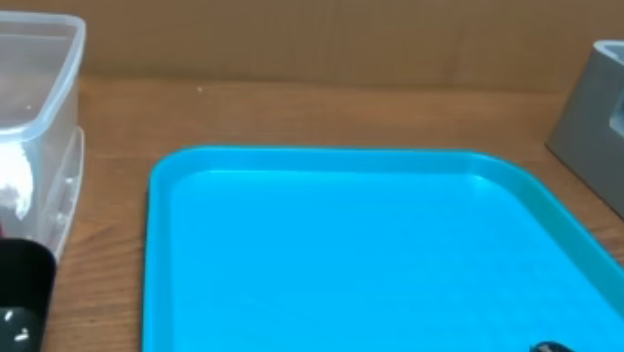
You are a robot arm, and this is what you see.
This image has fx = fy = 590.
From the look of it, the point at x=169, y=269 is 354 millimeters from the camera.
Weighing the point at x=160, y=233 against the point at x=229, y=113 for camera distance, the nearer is the point at x=160, y=233.
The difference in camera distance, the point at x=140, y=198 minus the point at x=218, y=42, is -177 millimeters.
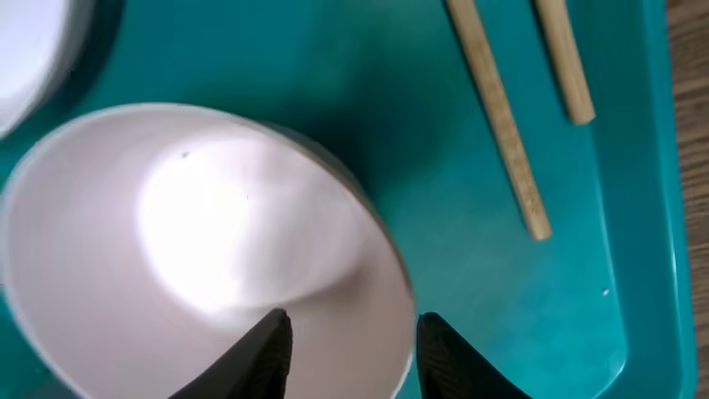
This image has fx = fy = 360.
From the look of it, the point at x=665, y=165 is 106 millimeters from the camera.
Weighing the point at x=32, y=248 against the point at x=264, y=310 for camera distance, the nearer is the point at x=32, y=248.
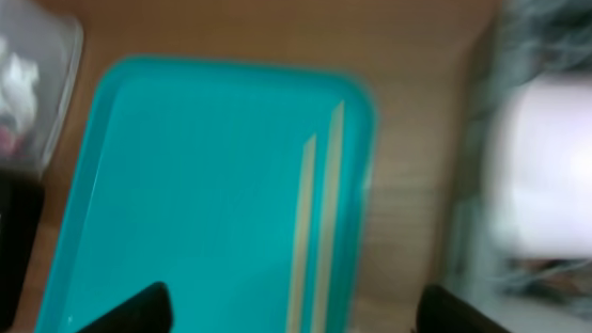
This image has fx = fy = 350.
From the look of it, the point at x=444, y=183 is 309 millimeters from the camera.
